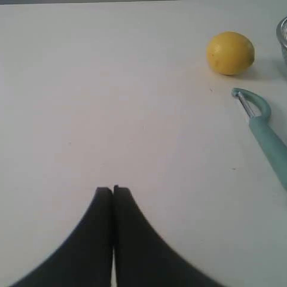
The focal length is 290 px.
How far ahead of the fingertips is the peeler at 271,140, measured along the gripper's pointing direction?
approx. 18.0 cm

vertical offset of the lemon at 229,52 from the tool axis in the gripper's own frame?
up 3.0 cm

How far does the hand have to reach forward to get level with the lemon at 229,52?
approx. 30.2 cm

